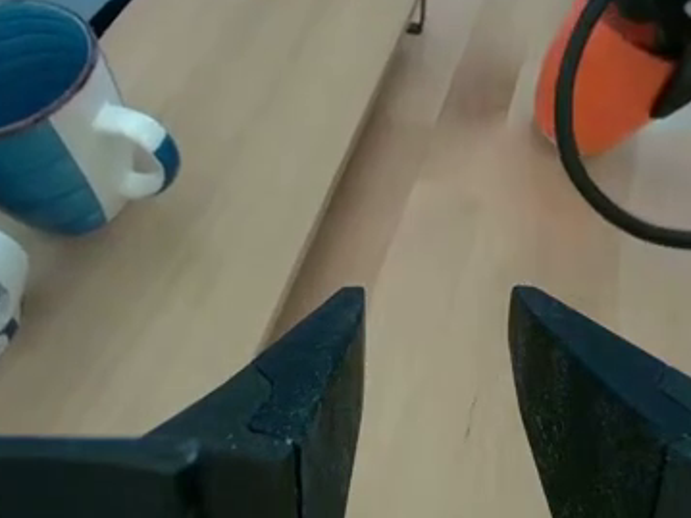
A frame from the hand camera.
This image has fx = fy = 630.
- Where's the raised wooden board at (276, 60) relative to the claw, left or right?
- Left
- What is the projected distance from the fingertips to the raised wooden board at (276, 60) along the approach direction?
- 332 mm
